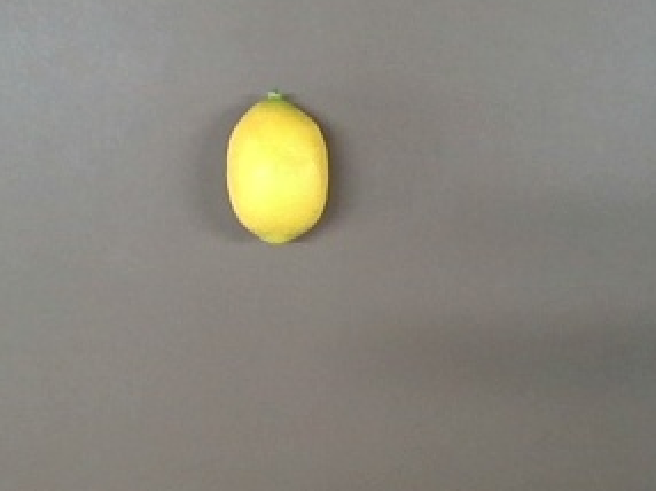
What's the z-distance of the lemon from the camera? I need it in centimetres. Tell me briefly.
By my estimate, the lemon is 52.7cm from the camera.
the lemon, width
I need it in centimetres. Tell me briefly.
The physical width of the lemon comes out to 5.9cm.
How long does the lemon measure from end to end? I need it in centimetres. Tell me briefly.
A ruler laid along the lemon would read about 9.4cm.
